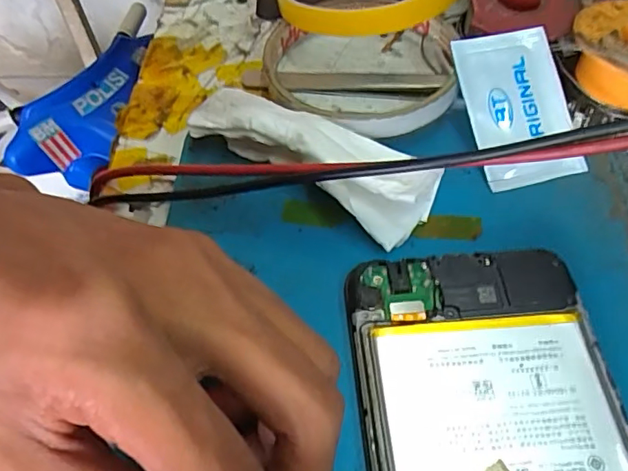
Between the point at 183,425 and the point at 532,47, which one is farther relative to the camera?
the point at 532,47

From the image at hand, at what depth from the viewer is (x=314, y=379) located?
116 millimetres

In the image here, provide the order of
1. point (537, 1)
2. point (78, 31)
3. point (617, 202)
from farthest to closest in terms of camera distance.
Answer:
point (78, 31), point (537, 1), point (617, 202)

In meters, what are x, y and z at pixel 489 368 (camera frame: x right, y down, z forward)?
(0.050, 0.038, 0.150)

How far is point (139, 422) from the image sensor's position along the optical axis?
9.4 cm

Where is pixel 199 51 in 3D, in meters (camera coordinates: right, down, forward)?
(-0.052, -0.084, 0.242)

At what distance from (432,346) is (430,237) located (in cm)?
4.4

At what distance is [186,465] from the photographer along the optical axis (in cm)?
9.7

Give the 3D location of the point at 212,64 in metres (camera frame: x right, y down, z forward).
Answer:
(-0.046, -0.077, 0.238)

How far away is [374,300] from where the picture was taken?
0.534 feet

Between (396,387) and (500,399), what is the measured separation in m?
0.028

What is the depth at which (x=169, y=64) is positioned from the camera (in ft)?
0.781

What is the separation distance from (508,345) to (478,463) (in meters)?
0.035

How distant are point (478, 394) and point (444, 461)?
0.021 meters

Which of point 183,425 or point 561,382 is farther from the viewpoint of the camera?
point 561,382

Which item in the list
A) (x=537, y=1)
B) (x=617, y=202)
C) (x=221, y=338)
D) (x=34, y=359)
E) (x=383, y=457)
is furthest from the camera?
(x=537, y=1)

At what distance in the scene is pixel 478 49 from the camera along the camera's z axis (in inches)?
8.01

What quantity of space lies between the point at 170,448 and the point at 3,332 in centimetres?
3.6

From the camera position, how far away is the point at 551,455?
137 mm

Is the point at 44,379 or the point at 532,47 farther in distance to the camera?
the point at 532,47

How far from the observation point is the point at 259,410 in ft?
0.375

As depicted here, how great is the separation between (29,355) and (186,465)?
0.034 m

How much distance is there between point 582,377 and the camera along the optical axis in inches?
5.83
